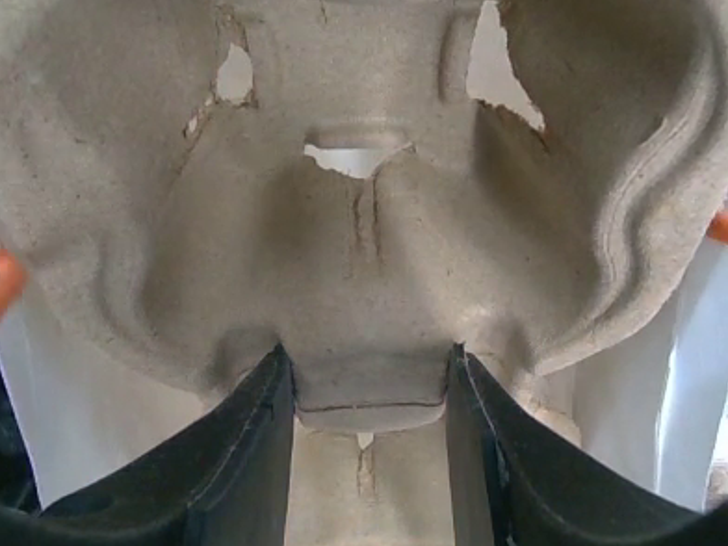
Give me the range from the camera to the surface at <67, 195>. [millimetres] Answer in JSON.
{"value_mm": 108}
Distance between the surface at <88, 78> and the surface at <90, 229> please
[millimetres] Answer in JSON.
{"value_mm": 24}
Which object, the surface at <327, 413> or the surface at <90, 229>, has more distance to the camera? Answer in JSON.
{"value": "surface at <327, 413>"}
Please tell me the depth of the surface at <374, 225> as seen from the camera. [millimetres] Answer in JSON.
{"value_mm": 144}
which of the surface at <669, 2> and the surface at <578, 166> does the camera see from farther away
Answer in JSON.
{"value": "surface at <578, 166>"}
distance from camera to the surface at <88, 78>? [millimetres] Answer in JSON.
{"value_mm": 102}
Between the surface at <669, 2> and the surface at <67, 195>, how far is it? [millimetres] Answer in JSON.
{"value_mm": 87}
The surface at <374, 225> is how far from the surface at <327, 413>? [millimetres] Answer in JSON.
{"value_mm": 41}
